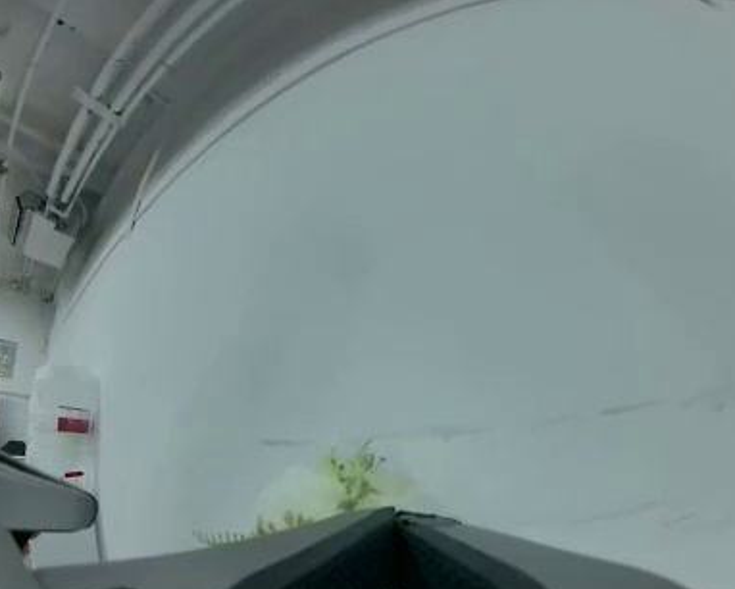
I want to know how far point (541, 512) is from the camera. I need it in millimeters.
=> Approx. 228 mm
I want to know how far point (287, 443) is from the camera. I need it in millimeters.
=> Approx. 426 mm
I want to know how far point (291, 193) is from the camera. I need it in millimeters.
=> Approx. 700 mm
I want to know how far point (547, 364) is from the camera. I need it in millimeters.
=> Approx. 300 mm
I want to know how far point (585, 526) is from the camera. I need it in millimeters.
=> Approx. 198 mm
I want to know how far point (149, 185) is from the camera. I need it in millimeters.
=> Approx. 1703 mm
